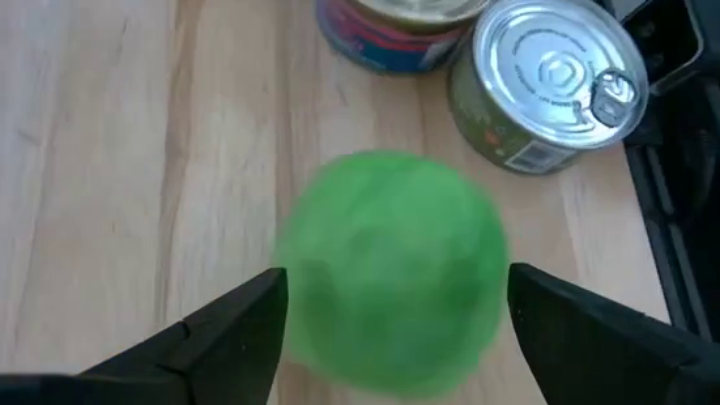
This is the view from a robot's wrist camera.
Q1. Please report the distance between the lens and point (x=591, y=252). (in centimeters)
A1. ~20.4 cm

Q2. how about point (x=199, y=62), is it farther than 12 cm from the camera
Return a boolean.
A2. True

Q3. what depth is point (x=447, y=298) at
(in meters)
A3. ~0.107 m

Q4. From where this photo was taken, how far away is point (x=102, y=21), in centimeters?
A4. ~19.5 cm

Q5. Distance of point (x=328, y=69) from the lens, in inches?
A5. ~8.2 in

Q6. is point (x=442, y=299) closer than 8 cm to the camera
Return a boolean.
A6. False

